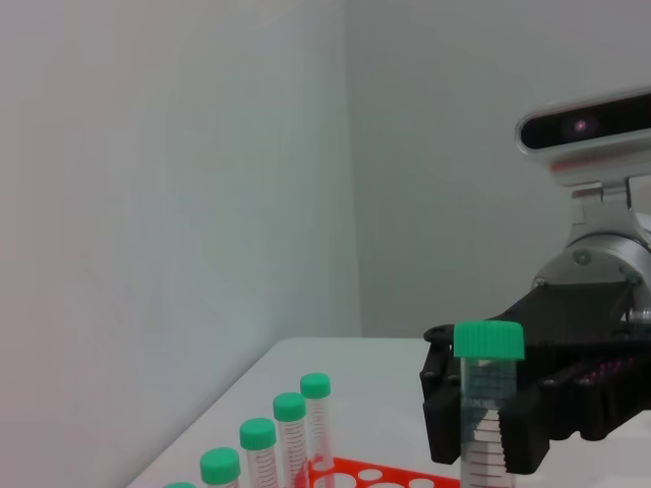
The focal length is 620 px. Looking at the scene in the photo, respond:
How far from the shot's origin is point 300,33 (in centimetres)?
85.9

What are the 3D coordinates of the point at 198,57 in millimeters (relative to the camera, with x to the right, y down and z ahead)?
(-120, -190, 624)

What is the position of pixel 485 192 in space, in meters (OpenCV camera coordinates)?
(0.260, -0.084, 0.968)

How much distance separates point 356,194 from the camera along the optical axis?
1045 mm

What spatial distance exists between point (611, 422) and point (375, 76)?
0.869m

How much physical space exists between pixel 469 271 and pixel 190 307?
54.2 centimetres

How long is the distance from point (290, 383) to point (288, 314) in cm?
17.3

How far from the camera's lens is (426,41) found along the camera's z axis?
3.153 feet

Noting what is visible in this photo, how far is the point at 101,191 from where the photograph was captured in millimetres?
489

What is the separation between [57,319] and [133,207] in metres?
0.120

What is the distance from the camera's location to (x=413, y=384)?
0.613 meters

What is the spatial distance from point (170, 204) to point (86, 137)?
11.4 cm

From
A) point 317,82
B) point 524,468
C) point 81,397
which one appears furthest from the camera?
point 317,82

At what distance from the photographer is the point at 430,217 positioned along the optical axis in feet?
3.301

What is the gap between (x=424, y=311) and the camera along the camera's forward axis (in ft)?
3.405

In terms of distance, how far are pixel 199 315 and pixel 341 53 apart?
0.571 m

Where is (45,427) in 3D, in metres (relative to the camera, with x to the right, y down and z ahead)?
(-0.189, 0.125, 0.433)

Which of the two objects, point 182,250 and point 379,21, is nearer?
point 182,250

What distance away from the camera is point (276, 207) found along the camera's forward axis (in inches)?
30.67

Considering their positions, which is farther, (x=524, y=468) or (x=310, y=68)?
(x=310, y=68)

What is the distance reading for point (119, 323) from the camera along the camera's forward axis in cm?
50.6

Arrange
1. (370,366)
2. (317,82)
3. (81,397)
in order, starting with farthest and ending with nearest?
1. (317,82)
2. (370,366)
3. (81,397)

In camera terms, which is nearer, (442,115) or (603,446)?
(603,446)
